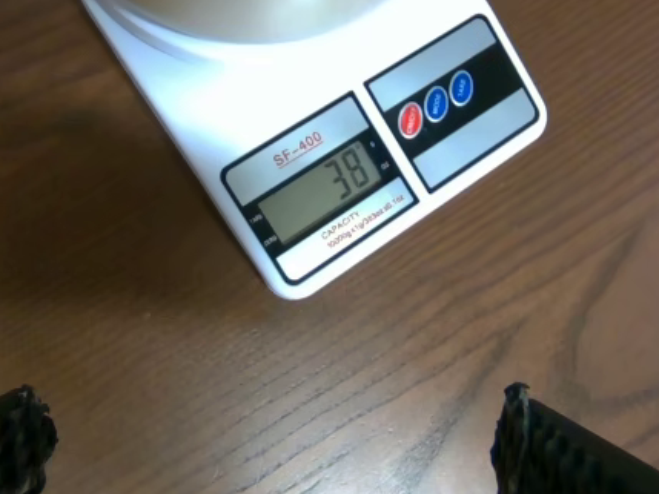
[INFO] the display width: 0.8 inches
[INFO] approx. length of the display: 2.0 inches
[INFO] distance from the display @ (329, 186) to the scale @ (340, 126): 1.0 inches
